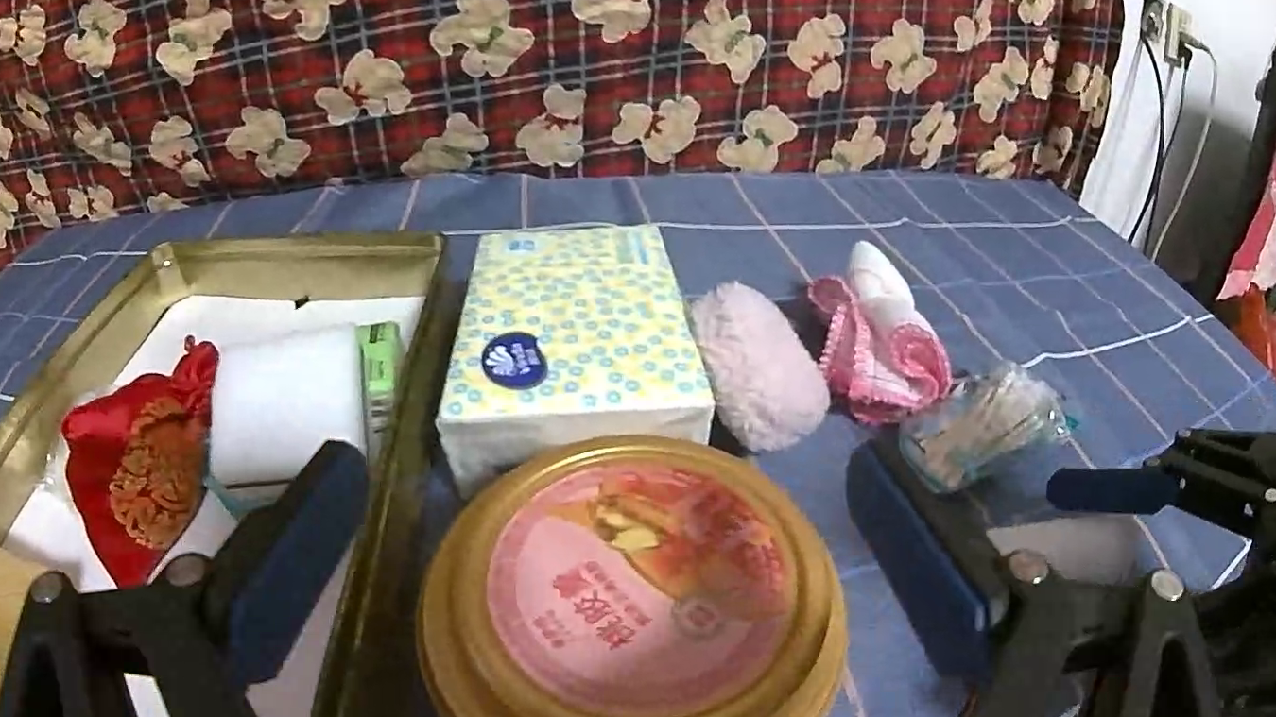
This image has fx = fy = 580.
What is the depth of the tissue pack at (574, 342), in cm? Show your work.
Actual size ≈ 9.1 cm
Edge pixels: (447, 371), (686, 318)
Size in pixels = √((686 − 447)² + (371 − 318)²) = 245 px
Depth = focal length × actual size / size in pixels = 580 × 9.1 / 245 = 21.5 cm
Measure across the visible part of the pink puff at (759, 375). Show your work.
Actual size ≈ 6.9 cm
Edge pixels: (711, 288), (797, 442)
Size in pixels = √((797 − 711)² + (442 − 288)²) = 176 px
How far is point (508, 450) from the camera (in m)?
0.187
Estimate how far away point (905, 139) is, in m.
0.520
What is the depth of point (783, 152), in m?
0.515
